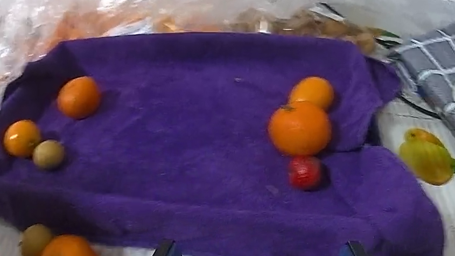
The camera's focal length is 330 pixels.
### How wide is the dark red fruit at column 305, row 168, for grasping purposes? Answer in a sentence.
The width across the dark red fruit at column 305, row 168 works out to 2.1 cm.

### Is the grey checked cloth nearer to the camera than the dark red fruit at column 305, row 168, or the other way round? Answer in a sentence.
Comparing the dark red fruit at column 305, row 168 with the grey checked cloth, the nearer to the camera is the dark red fruit.

